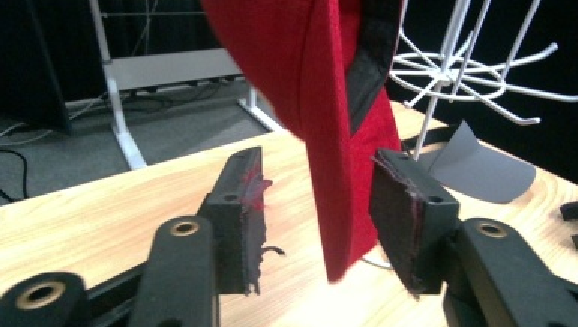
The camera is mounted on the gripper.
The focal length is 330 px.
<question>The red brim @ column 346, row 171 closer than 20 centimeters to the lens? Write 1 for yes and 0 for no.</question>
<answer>1</answer>
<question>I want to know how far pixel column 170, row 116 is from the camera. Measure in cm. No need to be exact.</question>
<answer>Approximately 191 centimeters.</answer>
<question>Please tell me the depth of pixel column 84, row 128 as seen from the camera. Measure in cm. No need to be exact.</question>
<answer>171 centimeters.</answer>
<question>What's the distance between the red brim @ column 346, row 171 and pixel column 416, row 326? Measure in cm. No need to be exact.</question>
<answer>Just about 27 centimeters.</answer>
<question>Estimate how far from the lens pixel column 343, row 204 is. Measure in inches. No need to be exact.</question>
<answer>It's roughly 5 inches from the lens.</answer>
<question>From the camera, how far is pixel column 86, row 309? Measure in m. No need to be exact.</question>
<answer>It's 0.06 meters away.</answer>
